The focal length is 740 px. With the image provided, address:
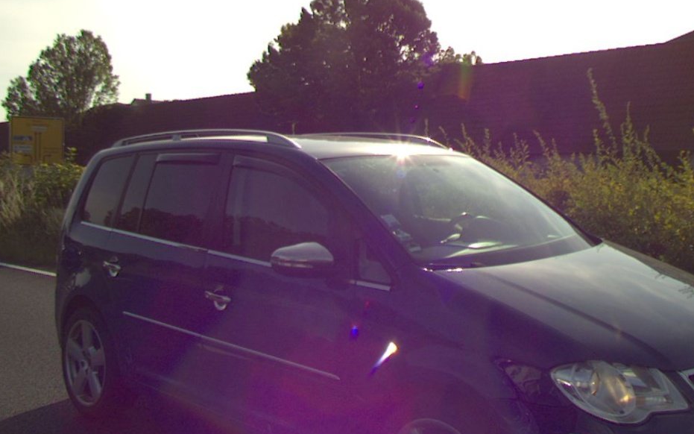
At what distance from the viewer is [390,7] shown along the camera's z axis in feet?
106

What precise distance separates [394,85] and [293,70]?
454 centimetres

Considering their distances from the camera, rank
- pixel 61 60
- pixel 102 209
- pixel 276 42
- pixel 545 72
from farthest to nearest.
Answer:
1. pixel 61 60
2. pixel 276 42
3. pixel 545 72
4. pixel 102 209

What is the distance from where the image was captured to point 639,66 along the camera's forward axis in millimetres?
26636

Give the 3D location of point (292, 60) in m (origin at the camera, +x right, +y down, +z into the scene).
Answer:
(-2.33, -6.58, 32.05)

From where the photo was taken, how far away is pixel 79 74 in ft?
173

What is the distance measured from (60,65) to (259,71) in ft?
81.0

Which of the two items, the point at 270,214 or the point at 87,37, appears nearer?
the point at 270,214

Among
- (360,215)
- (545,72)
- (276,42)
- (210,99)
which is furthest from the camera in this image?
(210,99)

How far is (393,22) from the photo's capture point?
1259 inches

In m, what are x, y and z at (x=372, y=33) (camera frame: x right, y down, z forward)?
(1.12, -7.76, 31.93)

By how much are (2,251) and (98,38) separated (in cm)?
4769

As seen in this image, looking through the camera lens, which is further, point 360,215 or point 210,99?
point 210,99

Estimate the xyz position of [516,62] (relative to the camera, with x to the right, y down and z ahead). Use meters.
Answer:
(7.30, -6.45, 31.18)

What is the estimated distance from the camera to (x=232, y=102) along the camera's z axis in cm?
4525

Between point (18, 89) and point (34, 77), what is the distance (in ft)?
4.82

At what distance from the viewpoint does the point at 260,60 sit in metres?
35.4

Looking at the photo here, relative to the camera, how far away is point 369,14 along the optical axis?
111 ft

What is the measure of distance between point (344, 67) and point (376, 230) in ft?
88.1

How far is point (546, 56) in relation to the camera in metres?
30.1

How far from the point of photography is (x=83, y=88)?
55.7 m

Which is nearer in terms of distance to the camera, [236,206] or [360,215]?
[360,215]

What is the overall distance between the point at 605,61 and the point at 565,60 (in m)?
1.90
